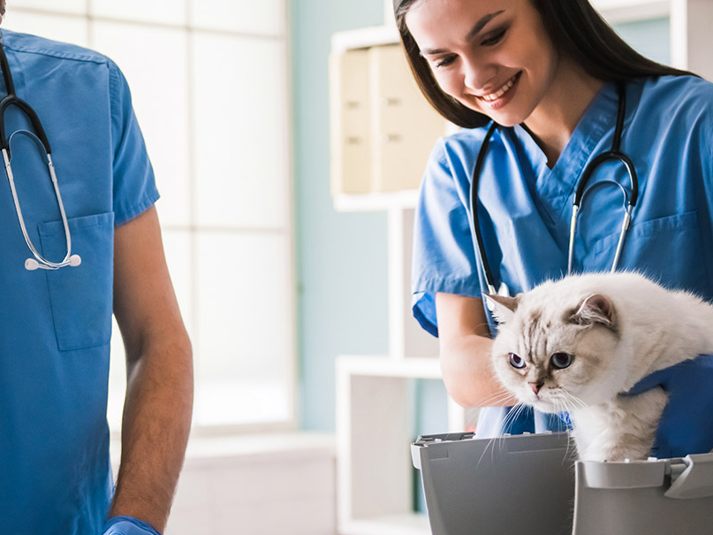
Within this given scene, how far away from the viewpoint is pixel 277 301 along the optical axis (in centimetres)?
406

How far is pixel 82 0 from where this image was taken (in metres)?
3.62

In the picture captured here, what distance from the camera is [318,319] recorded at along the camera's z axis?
401cm

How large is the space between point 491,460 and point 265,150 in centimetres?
293

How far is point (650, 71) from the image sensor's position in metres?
1.58

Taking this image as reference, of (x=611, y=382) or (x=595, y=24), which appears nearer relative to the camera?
(x=611, y=382)

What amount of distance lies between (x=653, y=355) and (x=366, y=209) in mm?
2243

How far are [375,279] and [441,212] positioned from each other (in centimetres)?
209

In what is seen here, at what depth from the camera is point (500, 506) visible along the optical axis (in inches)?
48.6

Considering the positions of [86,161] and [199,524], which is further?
[199,524]

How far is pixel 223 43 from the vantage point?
3.96 meters

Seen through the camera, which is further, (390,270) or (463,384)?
(390,270)

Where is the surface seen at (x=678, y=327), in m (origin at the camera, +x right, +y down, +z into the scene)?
(0.34, 0.06, 1.24)

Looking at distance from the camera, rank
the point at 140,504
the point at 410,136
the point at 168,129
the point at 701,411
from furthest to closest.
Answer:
1. the point at 168,129
2. the point at 410,136
3. the point at 140,504
4. the point at 701,411

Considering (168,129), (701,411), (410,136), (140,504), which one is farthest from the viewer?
(168,129)

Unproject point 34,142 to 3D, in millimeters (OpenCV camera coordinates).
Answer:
(-443, -172, 1572)

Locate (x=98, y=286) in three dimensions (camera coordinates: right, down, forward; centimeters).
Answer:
(-35, 3, 157)

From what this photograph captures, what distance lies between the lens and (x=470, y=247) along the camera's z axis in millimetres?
1657

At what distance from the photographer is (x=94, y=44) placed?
3.67 metres

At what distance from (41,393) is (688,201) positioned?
34.2 inches

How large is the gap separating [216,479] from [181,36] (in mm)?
1488

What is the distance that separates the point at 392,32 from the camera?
123 inches

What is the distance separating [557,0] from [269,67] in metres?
2.63
